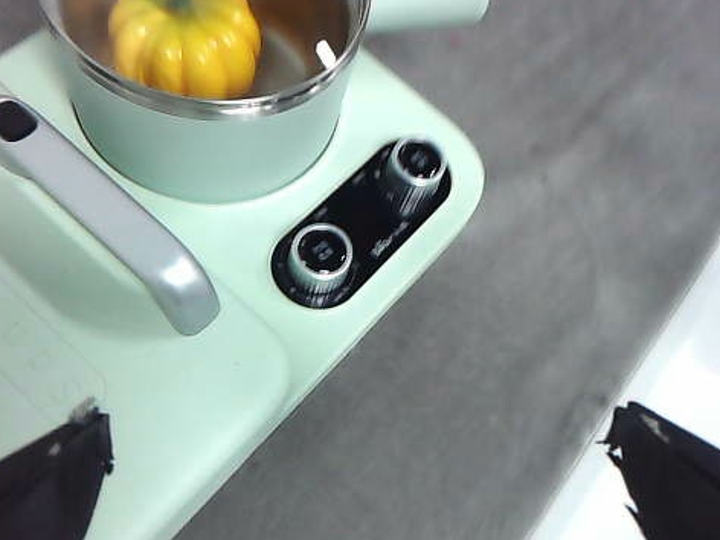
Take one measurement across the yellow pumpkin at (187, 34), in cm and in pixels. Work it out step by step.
Real span ≈ 7.9 cm
Opposite edges: (110, 15), (258, 52)
Span in pixels = √((258 − 110)² + (52 − 15)²) = 153 px
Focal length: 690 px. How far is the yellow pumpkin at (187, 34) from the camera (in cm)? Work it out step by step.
Distance from the camera = focal length × real span ÷ span in pixels = 690 × 7.9 ÷ 153 = 35.6 cm
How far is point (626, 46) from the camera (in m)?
0.577
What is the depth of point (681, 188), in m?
0.526
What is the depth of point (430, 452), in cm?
40.8
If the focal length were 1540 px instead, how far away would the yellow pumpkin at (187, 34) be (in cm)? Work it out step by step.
Distance from the camera = focal length × real span ÷ span in pixels = 1540 × 7.9 ÷ 153 = 79.5 cm
